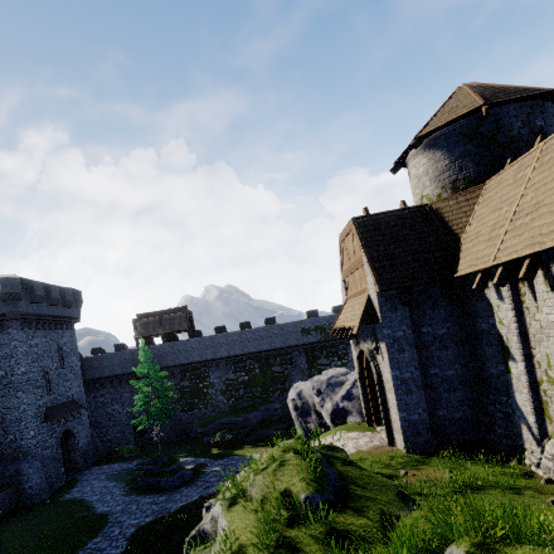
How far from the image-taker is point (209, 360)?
138 ft

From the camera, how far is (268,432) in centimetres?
3545

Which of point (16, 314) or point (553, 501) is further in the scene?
point (16, 314)

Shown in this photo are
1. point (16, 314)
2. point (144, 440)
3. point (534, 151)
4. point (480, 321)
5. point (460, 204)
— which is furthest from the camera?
point (144, 440)

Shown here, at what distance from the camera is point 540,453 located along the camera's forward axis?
11.4 metres

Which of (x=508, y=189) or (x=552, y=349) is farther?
(x=508, y=189)

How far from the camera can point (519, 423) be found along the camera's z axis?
12.4m

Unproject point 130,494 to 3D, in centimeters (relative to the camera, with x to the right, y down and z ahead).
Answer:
(-990, 1471, 2474)

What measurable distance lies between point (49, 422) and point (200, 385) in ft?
51.6

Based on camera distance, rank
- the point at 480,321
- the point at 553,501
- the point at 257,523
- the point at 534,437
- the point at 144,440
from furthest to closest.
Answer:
the point at 144,440 > the point at 480,321 > the point at 534,437 > the point at 553,501 > the point at 257,523

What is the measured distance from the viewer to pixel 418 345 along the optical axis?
14.9m

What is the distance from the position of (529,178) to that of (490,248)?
2.10m

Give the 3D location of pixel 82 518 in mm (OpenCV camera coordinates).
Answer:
(-11698, 14535, 21587)

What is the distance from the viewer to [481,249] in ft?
44.2

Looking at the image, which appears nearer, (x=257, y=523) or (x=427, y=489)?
(x=257, y=523)

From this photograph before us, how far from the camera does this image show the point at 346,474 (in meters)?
10.9

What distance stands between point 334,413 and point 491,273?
11155 mm

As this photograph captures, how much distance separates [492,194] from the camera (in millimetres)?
14759

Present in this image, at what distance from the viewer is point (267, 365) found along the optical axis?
42.7 metres

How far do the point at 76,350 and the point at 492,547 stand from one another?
39.5 meters

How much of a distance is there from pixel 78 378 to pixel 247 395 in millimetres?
17353

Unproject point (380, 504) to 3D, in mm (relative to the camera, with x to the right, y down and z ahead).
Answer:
(2409, 5370, 9173)

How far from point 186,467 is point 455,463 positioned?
22.5m
